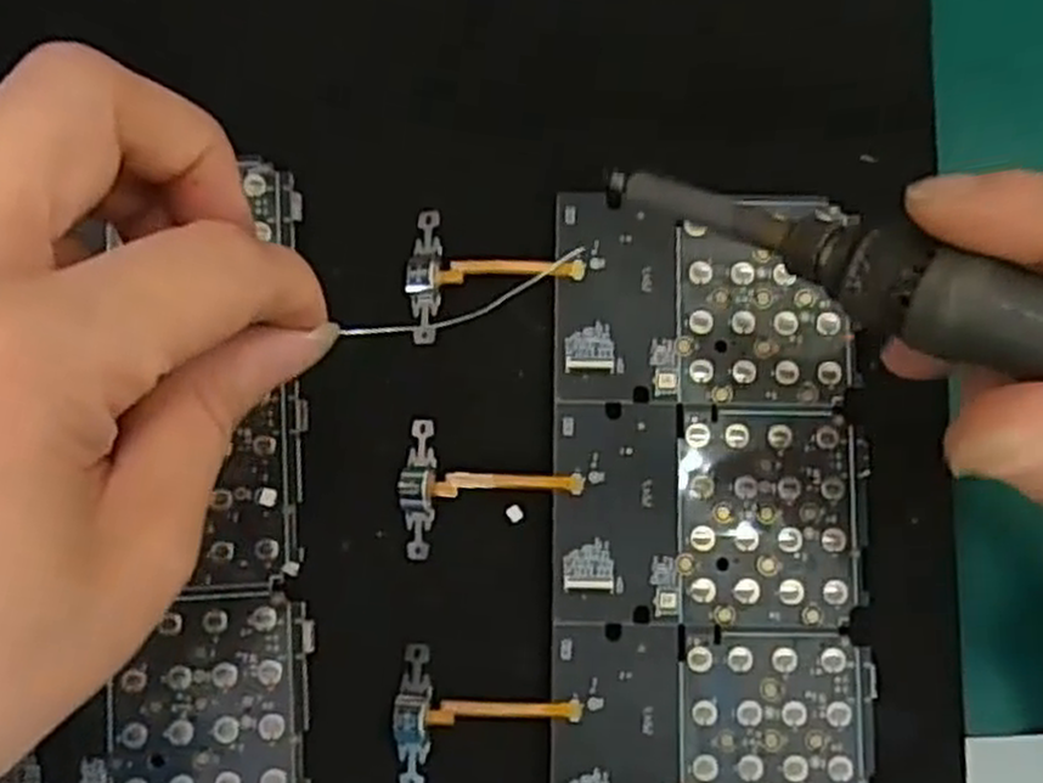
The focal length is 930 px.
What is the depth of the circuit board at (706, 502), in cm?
23.6
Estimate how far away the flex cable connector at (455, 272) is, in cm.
24.2
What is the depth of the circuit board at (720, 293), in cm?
24.3
